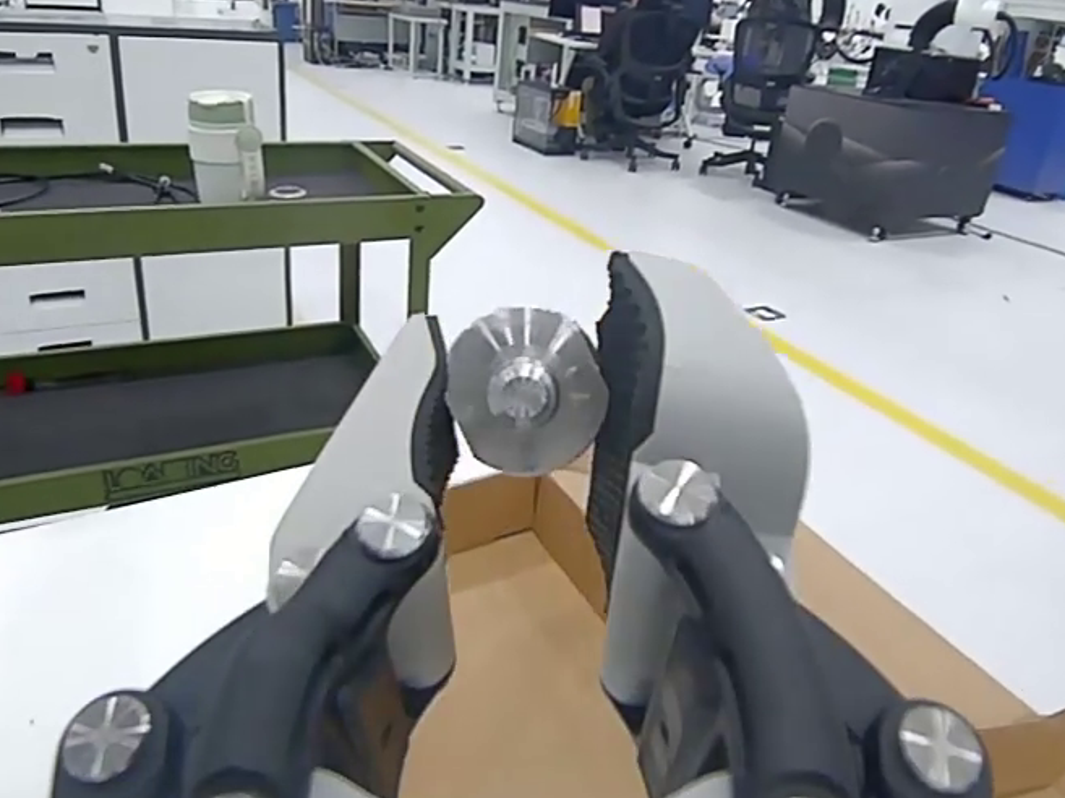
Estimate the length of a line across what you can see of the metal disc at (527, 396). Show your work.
Real size ~ 2.6 cm
Opposite edges: (498, 310), (553, 469)
Apparent size = sqrt((553 - 498)**2 + (469 - 310)**2) = 168 px
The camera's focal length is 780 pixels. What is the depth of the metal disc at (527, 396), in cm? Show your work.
Distance from the camera = focal length * real size / apparent size = 780 * 2.6 / 168 = 12.1 cm
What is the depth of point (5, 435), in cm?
104.2
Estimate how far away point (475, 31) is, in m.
6.377
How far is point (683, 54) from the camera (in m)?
4.486
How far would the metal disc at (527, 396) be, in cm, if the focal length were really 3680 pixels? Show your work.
Distance from the camera = focal length * real size / apparent size = 3680 * 2.6 / 168 = 57.0 cm
